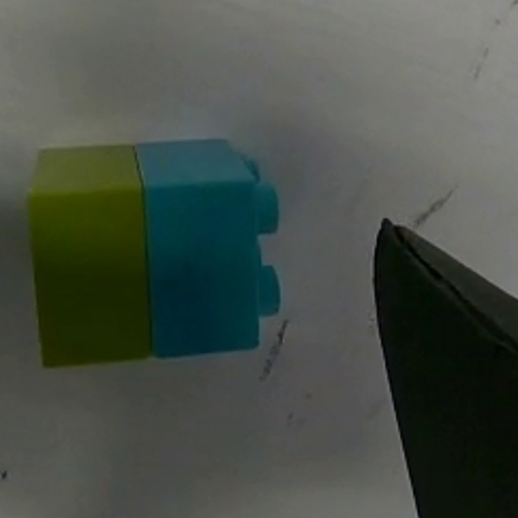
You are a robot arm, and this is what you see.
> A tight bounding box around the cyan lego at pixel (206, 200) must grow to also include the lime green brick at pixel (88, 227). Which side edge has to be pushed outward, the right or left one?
left
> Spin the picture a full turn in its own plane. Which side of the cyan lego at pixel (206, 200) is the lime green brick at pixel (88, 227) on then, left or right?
left
